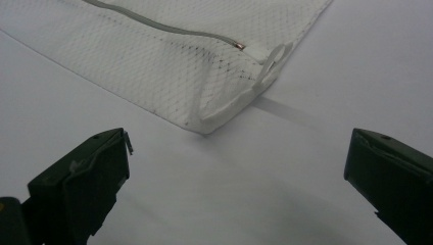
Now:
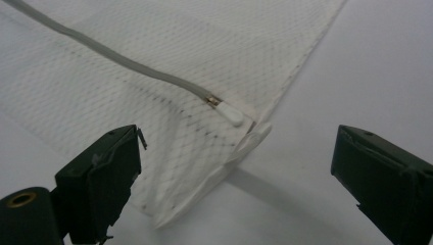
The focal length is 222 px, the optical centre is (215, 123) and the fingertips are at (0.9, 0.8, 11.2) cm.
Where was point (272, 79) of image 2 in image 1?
[288, 32]
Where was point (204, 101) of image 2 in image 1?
[232, 45]
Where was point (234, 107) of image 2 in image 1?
[257, 50]
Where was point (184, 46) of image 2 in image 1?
[210, 13]
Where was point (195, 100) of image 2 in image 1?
[225, 45]
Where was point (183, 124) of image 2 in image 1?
[215, 62]
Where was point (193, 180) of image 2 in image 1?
[228, 95]
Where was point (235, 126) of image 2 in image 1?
[259, 63]
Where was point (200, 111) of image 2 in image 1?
[230, 53]
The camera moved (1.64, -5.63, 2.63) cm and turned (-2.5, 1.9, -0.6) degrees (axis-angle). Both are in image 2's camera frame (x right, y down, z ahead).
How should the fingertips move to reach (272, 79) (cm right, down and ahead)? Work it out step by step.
In image 1: (288, 32)
Lens distortion: small
Without the rotation = (288, 32) rotated by (2.5, -1.9, 0.6) degrees = (282, 22)
Parallax in y = 22 − 79 = -57 px
Pixels from centre = 22 − 123 = -101 px
Depth = (focal length × move down − pixels from centre × move ahead) ÷ parallax = (222 × (-5.63) − (-101) × 2.63) ÷ (-57) = (-1249.86 − (-265.63)) ÷ (-57) = -984.23 ÷ (-57) = 17.3 cm
Right of the camera = (x − centre x) × depth ÷ focal length = (272 − 215) × 17.3 ÷ 222 = 4.4 cm
Down from the camera = (y − centre y) × depth ÷ focal length = (79 − 123) × 17.3 ÷ 222 = -3.4 cm
From the fingertips = (right, down, depth) − fingertips = (4.4, -3.4, 17.3) − (0.9, 0.8, 11.2) = (3.5, -4.2, 6.1) cm
Would closing now pinch that exact spot? no
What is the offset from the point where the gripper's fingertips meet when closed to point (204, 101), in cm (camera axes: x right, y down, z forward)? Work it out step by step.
In image 1: (232, 45)
Lens distortion: small
Without the rotation = (232, 45) rotated by (2.5, -1.9, 0.6) degrees = (226, 34)
Parallax in y = 34 − 101 = -67 px
Pixels from centre = 34 − 123 = -89 px
Depth = (focal length × move down − pixels from centre × move ahead) ÷ parallax = (222 × (-5.63) − (-89) × 2.63) ÷ (-67) = (-1249.86 − (-234.07)) ÷ (-67) = -1015.79 ÷ (-67) = 15.2 cm
Right of the camera = (x − centre x) × depth ÷ focal length = (204 − 215) × 15.2 ÷ 222 = -0.8 cm
Down from the camera = (y − centre y) × depth ÷ focal length = (101 − 123) × 15.2 ÷ 222 = -1.5 cm
From the fingertips = (right, down, depth) − fingertips = (-0.8, -1.5, 15.2) − (0.9, 0.8, 11.2) = (-1.7, -2.3, 4.0) cm
Would closing now pinch that exact spot? no
